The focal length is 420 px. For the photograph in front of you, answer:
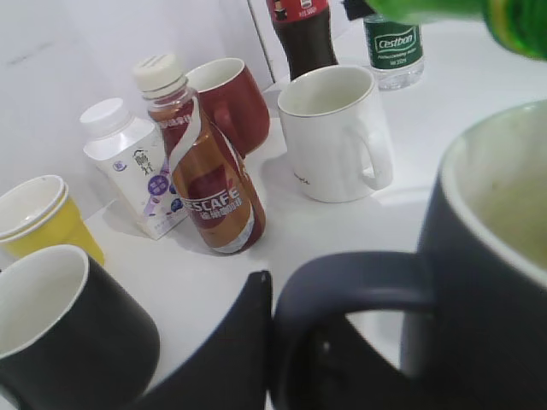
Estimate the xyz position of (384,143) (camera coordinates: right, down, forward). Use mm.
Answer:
(84, -36, 319)

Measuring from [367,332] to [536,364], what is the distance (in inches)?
8.13

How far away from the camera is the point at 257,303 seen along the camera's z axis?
0.316ft

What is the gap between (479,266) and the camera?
71 millimetres

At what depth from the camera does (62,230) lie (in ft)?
1.13

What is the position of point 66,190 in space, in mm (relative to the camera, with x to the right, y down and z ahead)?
(-173, 0, 353)

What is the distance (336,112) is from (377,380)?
10.25 inches

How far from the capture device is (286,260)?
0.33 m

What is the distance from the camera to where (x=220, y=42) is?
52.6cm

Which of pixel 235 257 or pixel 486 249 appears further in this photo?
pixel 235 257

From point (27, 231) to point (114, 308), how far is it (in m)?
0.12

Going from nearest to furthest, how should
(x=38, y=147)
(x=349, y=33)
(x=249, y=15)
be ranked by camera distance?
(x=38, y=147), (x=249, y=15), (x=349, y=33)

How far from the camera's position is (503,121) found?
104mm

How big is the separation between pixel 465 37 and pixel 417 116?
181 millimetres

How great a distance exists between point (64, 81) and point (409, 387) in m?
0.43

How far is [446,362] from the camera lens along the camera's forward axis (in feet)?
0.27

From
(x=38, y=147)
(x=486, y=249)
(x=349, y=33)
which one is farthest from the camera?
(x=349, y=33)

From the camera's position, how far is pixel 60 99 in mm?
414

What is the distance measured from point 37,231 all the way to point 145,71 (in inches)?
6.25

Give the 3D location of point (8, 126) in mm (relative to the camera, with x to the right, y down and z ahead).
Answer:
(-244, -59, 390)

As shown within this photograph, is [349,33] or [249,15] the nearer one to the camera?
[249,15]

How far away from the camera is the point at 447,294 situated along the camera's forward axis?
0.08 metres

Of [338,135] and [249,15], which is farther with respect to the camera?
[249,15]
